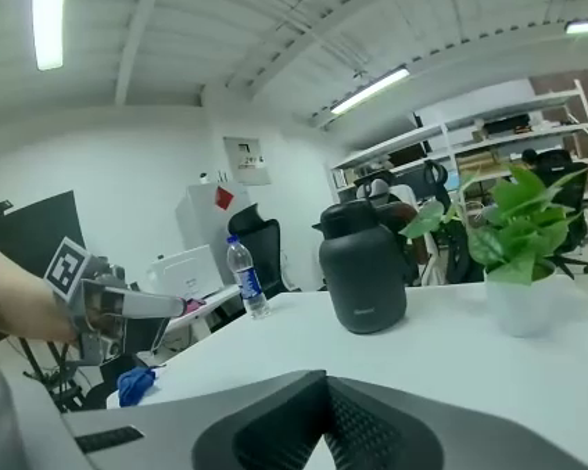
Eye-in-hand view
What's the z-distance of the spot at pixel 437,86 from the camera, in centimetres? Somewhere near 251.9 centimetres.
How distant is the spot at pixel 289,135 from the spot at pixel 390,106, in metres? That's roughly 1.857 metres.
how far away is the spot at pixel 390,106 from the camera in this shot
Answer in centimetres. I'd estimate 316.5 centimetres.
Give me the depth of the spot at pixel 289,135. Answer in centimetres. Roughly 304.0 centimetres from the viewpoint.
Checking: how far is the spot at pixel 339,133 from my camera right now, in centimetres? 406.8 centimetres.
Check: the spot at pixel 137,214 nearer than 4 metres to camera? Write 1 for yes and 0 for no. 1
